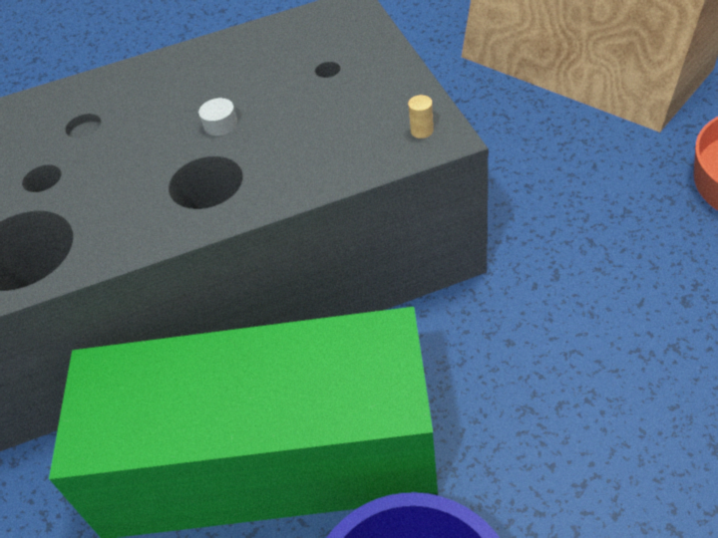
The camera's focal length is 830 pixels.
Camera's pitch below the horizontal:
49°
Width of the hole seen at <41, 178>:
1.4 centimetres
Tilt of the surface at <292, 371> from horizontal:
0°
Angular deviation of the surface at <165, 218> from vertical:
90°
